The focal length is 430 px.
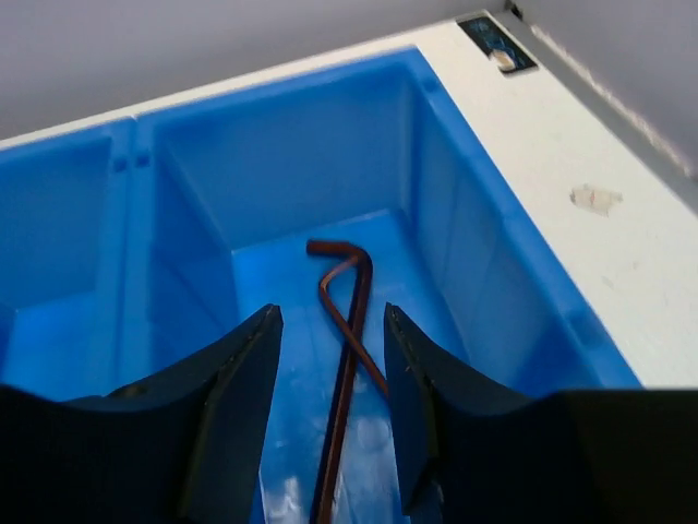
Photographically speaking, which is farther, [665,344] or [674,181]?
[674,181]

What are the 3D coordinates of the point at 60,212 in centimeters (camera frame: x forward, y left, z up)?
(23.7, 16.2, 3.2)

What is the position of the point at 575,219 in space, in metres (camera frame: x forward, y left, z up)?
(0.285, -0.152, 0.033)

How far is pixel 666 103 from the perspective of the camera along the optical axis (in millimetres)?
321

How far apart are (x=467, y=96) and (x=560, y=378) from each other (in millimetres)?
297

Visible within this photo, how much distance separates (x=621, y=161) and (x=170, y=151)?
307mm

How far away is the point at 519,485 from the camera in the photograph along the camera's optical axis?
0.129 feet

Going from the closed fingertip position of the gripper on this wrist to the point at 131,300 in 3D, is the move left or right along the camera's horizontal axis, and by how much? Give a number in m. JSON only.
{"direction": "left", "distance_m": 0.072}

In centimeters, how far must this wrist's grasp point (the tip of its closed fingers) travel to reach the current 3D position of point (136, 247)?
8.3

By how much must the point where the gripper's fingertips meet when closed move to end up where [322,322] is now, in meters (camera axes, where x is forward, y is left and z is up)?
(0.110, 0.010, -0.016)

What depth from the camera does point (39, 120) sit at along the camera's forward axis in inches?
17.45

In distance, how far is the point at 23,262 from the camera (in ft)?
0.852

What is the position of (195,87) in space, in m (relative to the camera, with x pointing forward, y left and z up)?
(0.459, 0.166, 0.195)

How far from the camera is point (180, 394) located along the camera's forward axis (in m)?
0.072

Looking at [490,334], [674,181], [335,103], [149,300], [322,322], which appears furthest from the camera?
[674,181]

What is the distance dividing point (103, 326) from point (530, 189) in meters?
0.278

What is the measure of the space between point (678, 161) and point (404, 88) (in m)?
0.231

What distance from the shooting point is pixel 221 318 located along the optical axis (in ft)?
0.761

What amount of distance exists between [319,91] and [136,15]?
0.297 metres

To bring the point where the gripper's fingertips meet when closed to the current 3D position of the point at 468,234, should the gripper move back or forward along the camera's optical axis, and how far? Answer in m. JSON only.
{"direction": "forward", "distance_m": 0.042}

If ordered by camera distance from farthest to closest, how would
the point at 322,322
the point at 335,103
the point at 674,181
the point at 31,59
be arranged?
the point at 31,59, the point at 674,181, the point at 322,322, the point at 335,103

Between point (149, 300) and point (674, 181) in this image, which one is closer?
point (149, 300)

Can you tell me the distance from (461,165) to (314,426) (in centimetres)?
15.1

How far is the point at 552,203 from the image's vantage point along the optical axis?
0.295 metres

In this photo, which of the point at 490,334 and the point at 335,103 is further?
the point at 335,103

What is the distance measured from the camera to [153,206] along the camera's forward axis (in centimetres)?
18.0

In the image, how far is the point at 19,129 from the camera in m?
0.444
